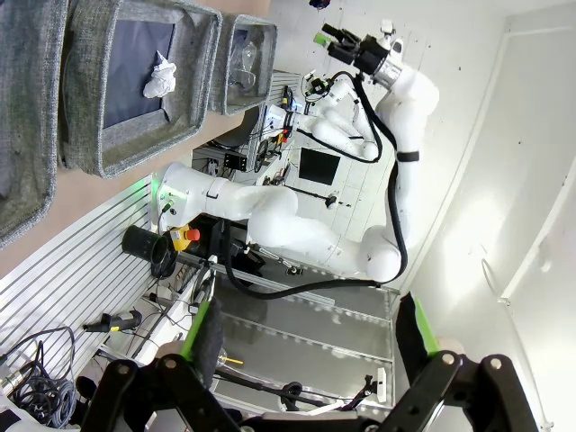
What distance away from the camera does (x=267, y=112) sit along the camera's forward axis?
188.7cm

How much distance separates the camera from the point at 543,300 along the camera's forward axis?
149.1 centimetres

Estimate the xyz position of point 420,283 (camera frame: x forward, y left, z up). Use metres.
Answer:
(3.746, -1.580, -0.757)

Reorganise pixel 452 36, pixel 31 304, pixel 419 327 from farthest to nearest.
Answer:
pixel 452 36, pixel 31 304, pixel 419 327

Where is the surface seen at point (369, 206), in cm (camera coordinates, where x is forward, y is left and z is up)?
(374.1, -90.8, 17.2)

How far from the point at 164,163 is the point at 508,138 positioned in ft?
9.375

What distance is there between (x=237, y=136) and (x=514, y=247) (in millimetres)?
2012

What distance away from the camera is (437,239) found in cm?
361.3

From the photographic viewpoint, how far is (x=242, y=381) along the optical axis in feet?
4.748

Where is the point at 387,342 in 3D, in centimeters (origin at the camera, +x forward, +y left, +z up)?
(332.1, -105.2, -133.1)

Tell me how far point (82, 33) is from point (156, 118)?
10.87 inches

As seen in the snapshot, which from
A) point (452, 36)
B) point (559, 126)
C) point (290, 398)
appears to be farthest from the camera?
point (452, 36)

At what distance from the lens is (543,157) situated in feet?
5.882

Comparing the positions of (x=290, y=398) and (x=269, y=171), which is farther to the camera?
(x=269, y=171)

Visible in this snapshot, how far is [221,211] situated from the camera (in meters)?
0.902

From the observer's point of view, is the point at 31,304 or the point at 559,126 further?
the point at 559,126

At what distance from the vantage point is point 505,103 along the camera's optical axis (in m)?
2.480

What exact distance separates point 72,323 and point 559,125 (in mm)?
2700

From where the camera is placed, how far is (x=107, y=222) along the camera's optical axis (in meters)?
0.691

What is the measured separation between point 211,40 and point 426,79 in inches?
20.48

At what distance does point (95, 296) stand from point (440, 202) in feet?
11.883

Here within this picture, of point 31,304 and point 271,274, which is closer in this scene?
point 31,304

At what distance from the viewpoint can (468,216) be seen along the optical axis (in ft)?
9.515
